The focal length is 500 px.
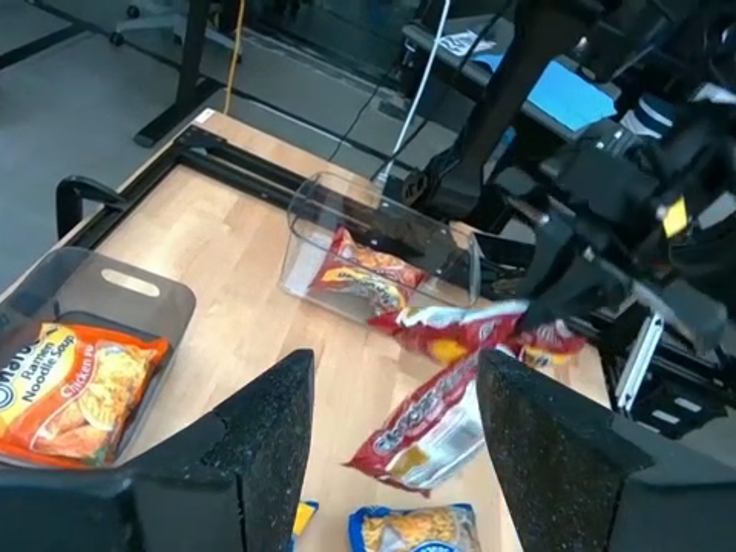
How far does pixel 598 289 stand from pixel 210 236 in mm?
475

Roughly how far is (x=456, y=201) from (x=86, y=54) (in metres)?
2.379

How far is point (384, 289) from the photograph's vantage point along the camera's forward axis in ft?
2.022

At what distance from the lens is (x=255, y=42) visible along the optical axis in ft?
10.422

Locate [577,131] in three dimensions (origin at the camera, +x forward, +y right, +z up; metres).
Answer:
(1.037, 0.429, 0.298)

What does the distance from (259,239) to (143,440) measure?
31.6 cm

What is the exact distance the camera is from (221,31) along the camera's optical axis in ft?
9.111

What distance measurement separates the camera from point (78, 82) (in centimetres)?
212.9

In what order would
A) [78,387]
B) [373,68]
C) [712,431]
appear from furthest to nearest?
1. [373,68]
2. [712,431]
3. [78,387]

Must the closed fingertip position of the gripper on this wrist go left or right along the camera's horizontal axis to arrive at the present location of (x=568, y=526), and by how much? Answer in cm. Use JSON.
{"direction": "right", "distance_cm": 2.2}

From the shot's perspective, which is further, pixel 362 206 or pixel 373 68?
pixel 373 68

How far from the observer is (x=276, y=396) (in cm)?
8.0

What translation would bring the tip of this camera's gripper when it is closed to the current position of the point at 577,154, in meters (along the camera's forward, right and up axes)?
(0.216, 0.129, 0.099)

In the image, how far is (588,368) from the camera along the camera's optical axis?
30.33 inches

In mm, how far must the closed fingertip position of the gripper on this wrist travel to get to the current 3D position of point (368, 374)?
491

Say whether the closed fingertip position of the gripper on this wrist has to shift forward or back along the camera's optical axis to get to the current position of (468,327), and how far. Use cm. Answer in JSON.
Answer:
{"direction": "forward", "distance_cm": 25.7}

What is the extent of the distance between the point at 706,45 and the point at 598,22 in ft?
0.731

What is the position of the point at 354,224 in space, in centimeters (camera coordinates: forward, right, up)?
(71.9, -2.0, 7.4)

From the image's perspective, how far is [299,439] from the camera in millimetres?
88

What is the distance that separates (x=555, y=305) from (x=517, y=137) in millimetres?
829

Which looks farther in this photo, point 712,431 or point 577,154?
point 712,431

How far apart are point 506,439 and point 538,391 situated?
12 mm

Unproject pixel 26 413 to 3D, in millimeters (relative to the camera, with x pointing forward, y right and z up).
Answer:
(368, -263, -106)

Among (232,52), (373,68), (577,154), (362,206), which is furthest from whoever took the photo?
(373,68)

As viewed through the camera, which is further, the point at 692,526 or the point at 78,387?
the point at 78,387

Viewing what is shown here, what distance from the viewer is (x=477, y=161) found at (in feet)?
2.134

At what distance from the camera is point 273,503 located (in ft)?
0.239
